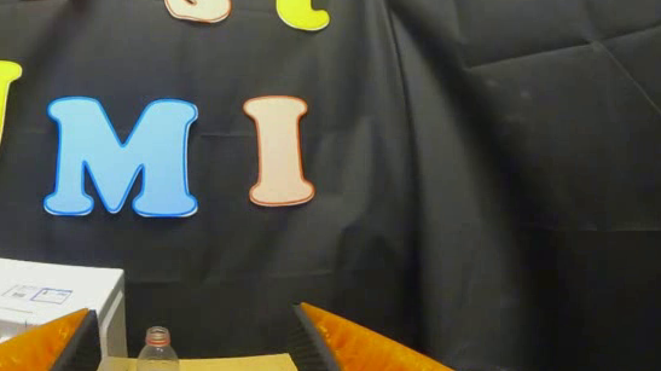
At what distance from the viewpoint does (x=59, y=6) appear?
28.25 inches

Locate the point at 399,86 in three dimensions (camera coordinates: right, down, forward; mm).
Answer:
(196, -287, 1001)

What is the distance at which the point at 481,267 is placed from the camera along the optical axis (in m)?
0.785

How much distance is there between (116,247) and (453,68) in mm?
899

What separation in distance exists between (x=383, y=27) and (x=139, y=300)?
3.387ft

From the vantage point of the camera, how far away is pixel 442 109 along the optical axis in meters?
0.886

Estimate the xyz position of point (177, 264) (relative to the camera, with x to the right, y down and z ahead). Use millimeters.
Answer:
(-338, 211, 819)

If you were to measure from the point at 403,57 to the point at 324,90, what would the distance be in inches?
9.34

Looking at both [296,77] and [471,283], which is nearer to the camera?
[471,283]

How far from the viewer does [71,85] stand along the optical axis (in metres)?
0.729

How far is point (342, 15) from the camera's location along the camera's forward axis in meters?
1.051

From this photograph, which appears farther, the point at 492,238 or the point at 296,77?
the point at 296,77

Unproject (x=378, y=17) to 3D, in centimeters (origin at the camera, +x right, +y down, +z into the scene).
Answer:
(17.3, -53.2, 103.1)

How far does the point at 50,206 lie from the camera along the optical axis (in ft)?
2.266

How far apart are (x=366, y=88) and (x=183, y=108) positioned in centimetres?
49.1

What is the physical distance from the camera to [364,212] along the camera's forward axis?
988mm

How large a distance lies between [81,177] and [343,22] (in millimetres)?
862

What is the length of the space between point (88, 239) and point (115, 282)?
0.287m

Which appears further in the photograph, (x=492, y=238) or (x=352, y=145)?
(x=352, y=145)

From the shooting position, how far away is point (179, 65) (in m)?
0.857

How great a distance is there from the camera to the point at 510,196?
0.752 metres
